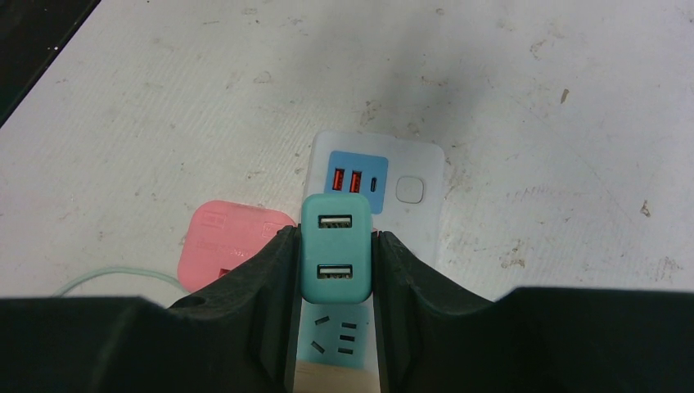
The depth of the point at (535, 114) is 248 millimeters.
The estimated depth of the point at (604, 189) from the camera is 234 millimeters.
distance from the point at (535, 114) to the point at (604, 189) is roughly 67 millimeters
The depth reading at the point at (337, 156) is 207 millimeters.
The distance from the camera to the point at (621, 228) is 228 millimeters.
